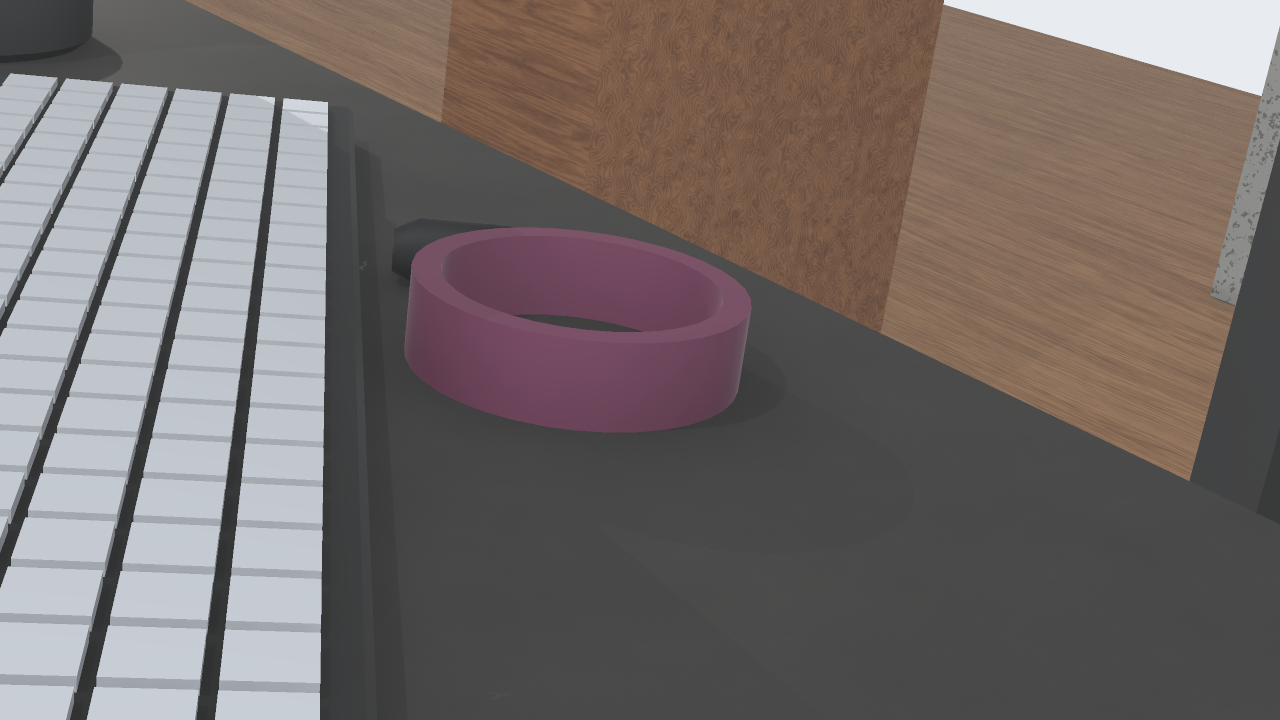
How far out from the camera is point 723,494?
418 millimetres

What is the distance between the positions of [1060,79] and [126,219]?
180.39 inches

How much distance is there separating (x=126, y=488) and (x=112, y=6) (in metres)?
0.547

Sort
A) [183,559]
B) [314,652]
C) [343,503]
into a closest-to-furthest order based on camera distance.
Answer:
[314,652] → [183,559] → [343,503]

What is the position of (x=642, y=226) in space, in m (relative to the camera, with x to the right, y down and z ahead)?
(0.001, -0.046, 0.616)

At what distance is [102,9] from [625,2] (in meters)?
0.914

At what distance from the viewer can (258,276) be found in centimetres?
47.5

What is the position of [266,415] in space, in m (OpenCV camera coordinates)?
(-0.081, 0.012, 0.385)

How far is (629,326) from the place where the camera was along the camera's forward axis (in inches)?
20.38

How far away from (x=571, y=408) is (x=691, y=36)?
136.7cm

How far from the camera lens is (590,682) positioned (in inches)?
13.09

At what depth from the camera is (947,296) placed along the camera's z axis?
2868mm

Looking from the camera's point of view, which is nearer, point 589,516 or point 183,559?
point 183,559

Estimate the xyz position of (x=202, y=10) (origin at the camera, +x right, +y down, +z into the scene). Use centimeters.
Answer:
(-21.1, -16.9, 85.9)

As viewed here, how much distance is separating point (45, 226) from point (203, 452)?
156mm

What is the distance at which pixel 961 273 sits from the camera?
2.999m

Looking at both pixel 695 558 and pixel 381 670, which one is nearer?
pixel 381 670

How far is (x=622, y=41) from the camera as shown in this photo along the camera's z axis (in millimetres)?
1711

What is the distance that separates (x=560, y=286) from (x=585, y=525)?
0.136m

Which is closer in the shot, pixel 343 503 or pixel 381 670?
pixel 381 670

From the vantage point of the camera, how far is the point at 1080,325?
2817 millimetres

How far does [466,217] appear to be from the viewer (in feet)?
1.964

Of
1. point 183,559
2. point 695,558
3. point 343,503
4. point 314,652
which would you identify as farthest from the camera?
point 695,558
